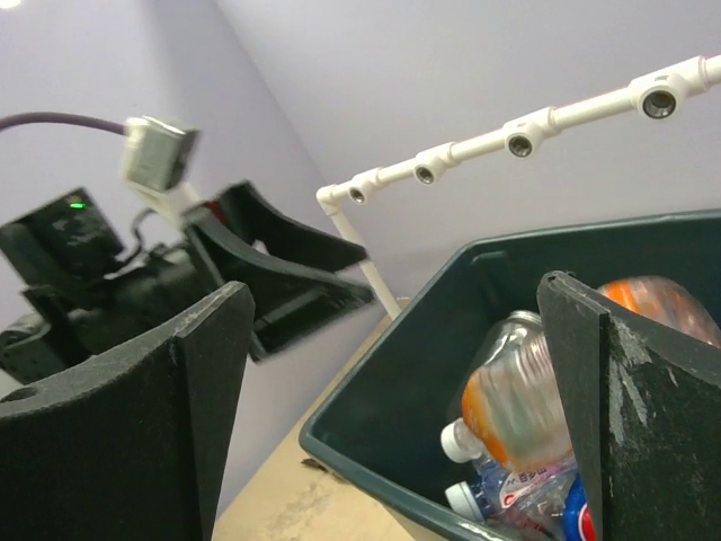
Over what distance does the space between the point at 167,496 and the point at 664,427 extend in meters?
0.093

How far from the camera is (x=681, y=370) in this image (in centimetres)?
7.0

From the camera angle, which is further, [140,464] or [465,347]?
[465,347]

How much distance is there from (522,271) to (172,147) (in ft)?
1.288

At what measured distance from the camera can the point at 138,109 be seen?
0.814 metres

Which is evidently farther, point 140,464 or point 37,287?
point 37,287

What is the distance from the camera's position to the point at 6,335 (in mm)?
307

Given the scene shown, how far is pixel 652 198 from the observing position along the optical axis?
26.12 inches

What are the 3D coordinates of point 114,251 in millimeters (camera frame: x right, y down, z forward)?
(-165, -12, 332)

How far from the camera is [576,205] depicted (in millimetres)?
729

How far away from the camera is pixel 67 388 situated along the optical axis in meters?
0.078

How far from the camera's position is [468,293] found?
1.825ft

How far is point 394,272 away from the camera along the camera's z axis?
3.299 ft

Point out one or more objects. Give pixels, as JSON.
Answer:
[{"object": "orange bottle", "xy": [523, 396]}]

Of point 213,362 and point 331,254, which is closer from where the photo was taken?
point 213,362

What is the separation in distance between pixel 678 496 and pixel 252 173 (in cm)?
90.9

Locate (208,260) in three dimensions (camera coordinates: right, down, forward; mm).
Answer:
(-99, -6, 323)

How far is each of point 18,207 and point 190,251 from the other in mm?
552
